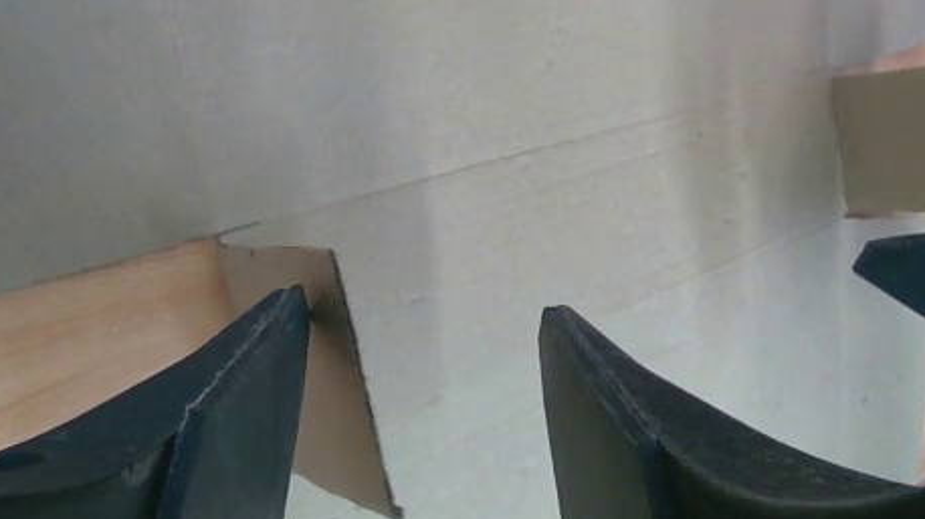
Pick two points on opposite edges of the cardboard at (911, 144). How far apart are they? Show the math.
True span ≈ 5.4 cm
Edges: (903, 70), (919, 211)
Span in pixels = √((919 − 903)² + (211 − 70)²) = 142 px
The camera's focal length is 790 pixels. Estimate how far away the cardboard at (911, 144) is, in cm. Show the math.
Distance from the camera = focal length × true span / span in pixels = 790 × 5.4 / 142 = 30.0 cm
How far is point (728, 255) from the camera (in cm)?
28.8
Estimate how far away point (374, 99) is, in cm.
20.3
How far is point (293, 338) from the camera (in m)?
0.137
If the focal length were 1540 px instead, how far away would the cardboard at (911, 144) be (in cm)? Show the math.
Distance from the camera = focal length × true span / span in pixels = 1540 × 5.4 / 142 = 58.6 cm
